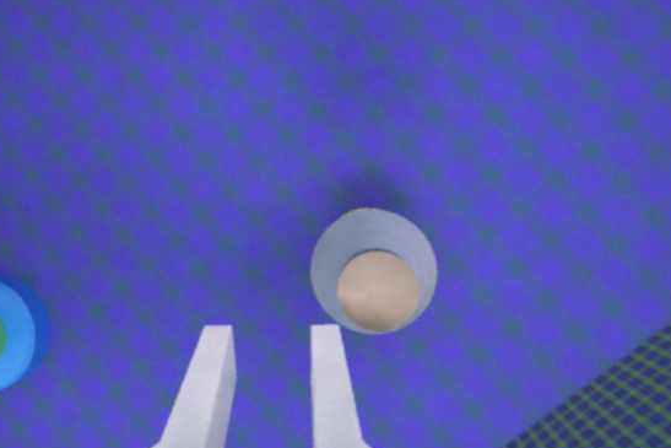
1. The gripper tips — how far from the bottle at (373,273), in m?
0.047 m.
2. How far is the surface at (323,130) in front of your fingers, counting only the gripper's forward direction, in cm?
19.8 cm.
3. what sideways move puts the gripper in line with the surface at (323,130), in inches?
Right by 1.1 in.
